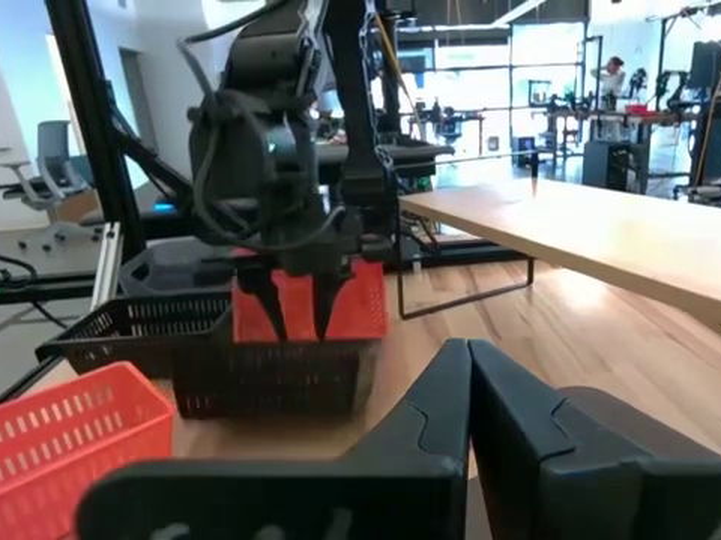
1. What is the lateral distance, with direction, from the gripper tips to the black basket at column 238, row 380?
Left: 171 millimetres.
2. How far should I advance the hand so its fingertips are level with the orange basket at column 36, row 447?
Approximately 194 millimetres.
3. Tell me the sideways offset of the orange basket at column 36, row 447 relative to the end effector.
Left: 302 millimetres.
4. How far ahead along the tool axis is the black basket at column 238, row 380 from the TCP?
Approximately 256 millimetres.
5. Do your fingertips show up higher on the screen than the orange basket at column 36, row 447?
Yes.
